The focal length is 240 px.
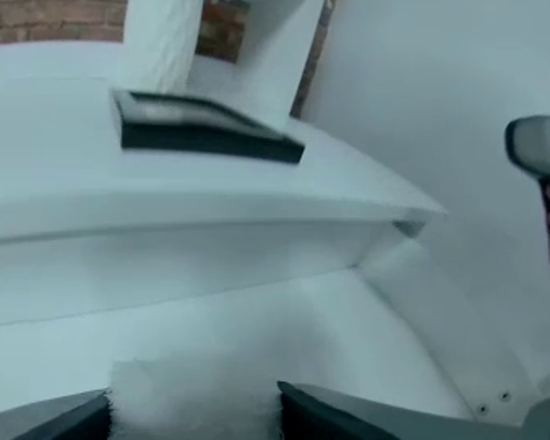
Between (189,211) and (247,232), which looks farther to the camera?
(247,232)

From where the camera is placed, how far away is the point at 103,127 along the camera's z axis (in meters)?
0.123

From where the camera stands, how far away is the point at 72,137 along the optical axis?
3.91 inches

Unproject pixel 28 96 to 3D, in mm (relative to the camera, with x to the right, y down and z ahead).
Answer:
(-242, -151, 168)

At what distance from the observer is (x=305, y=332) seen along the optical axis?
0.216m

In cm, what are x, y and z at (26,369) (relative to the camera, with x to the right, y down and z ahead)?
(-14.5, 8.8, 7.9)

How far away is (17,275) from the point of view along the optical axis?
0.086 meters

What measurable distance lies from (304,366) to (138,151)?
0.195 metres

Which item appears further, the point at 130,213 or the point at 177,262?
the point at 177,262

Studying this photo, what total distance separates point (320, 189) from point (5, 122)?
206 mm

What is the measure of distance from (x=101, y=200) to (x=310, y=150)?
0.204 m

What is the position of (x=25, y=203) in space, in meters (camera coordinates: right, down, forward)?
(-0.078, -0.009, 0.053)

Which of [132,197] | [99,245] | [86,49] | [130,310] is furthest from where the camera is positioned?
[86,49]

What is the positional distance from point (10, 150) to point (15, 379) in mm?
136

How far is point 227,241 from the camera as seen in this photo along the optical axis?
0.176 metres

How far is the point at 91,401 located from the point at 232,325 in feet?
0.433

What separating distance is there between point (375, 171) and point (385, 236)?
8.4cm

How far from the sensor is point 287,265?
24.6 cm

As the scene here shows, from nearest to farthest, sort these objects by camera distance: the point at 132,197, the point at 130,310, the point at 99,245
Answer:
the point at 132,197 < the point at 99,245 < the point at 130,310

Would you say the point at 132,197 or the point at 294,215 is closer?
the point at 132,197

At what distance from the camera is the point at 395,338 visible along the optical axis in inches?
10.46

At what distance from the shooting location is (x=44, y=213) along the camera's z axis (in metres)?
0.058

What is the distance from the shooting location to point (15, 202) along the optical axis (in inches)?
1.98
